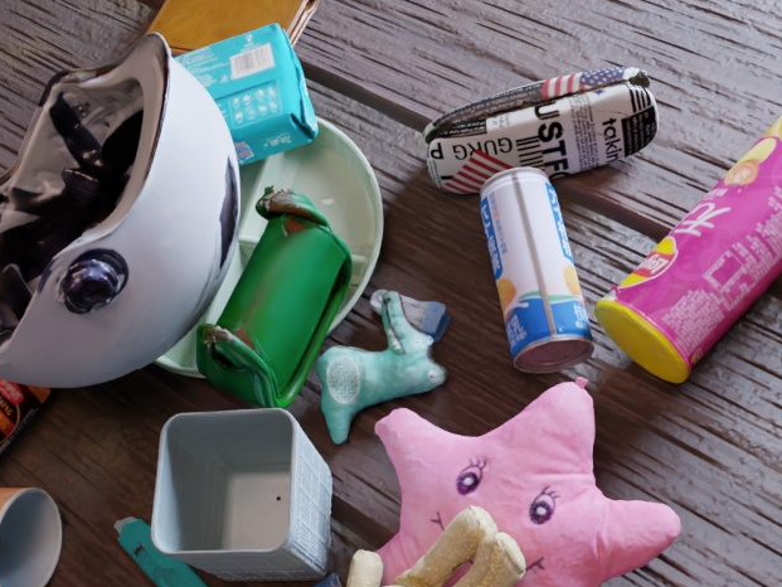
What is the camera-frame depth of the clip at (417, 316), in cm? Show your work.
Opposite edges: (373, 291), (446, 328)
Real size across the line of sight ≈ 5.8 cm
Size in the image = √((446 - 373)² + (328 - 291)²) = 82 px
Focal length ≈ 1160 px
Distance = focal length · real size / size in the image = 1160 · 5.8 / 82 = 82.0 cm
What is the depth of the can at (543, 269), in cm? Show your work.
Opposite edges: (511, 168), (556, 372)
Real size across the line of sight ≈ 14.2 cm
Size in the image = √((556 - 511)² + (372 - 168)²) = 209 px
Distance = focal length · real size / size in the image = 1160 · 14.2 / 209 = 78.8 cm
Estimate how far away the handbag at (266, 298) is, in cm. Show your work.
Opposite edges: (310, 199), (220, 389)
Real size across the line of sight ≈ 14.0 cm
Size in the image = √((310 - 220)² + (389 - 199)²) = 210 px
Distance = focal length · real size / size in the image = 1160 · 14.0 / 210 = 77.3 cm
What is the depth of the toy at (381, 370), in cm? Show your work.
Opposite edges: (321, 405), (433, 338)
Real size across the line of sight ≈ 9.0 cm
Size in the image = √((433 - 321)² + (405 - 338)²) = 131 px
Distance = focal length · real size / size in the image = 1160 · 9.0 / 131 = 79.7 cm
